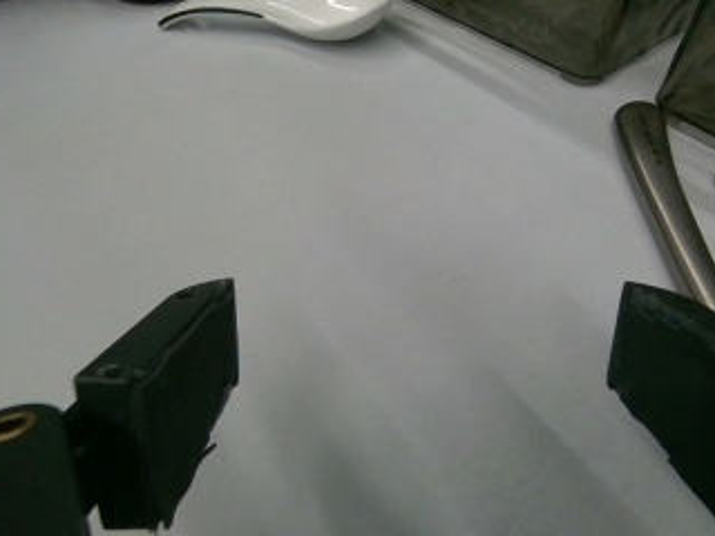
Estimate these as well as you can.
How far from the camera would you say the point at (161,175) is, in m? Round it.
The estimated depth of the point at (161,175) from the camera is 0.19 metres.
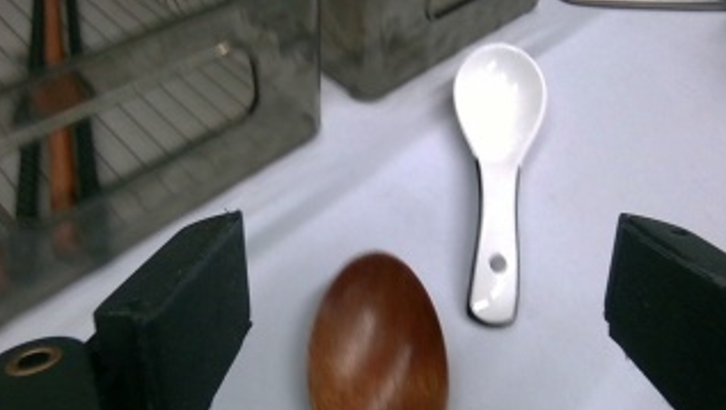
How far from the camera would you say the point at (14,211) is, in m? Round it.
The estimated depth of the point at (14,211) from the camera is 0.18 metres.
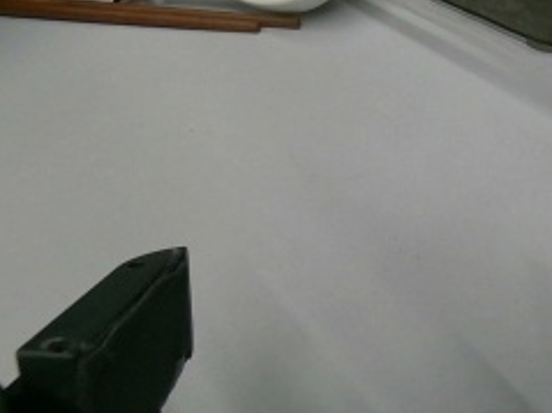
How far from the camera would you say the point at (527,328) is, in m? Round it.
The estimated depth of the point at (527,328) from the camera is 0.12 metres.
